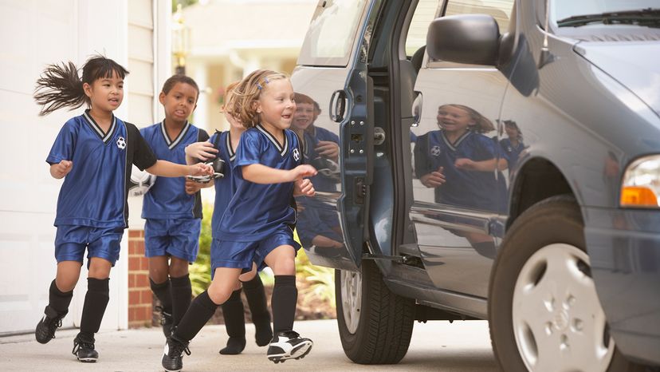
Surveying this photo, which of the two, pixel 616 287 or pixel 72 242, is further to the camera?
pixel 72 242

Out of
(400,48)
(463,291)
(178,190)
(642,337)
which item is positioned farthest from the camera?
(178,190)

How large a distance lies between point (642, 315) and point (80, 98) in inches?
291

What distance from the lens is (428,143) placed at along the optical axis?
9768 millimetres

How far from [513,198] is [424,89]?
1828 mm

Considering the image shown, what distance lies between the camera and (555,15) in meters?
8.19

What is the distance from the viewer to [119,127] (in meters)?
13.2

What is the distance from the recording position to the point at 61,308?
42.6ft

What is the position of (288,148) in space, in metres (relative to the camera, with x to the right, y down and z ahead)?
(-0.20, -0.19, 11.23)

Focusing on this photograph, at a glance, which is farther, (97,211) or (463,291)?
(97,211)

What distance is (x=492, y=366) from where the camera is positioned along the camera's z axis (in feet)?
40.4

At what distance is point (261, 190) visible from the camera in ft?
36.3

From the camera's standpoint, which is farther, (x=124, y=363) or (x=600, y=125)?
(x=124, y=363)

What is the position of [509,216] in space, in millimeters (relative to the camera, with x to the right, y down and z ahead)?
(643, 110, 8166)

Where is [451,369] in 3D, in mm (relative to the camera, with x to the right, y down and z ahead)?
(638, 960, 11986)

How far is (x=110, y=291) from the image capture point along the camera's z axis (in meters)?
16.8

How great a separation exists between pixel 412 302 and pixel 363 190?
3.14 ft

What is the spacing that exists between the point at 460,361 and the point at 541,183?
16.1ft

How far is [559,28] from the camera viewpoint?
808cm

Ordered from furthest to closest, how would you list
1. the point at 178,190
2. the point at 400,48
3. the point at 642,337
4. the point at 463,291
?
the point at 178,190
the point at 400,48
the point at 463,291
the point at 642,337

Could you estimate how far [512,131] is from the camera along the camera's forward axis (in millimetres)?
8091

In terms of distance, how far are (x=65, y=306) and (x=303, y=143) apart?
1833 mm

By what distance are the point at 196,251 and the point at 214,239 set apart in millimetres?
3302
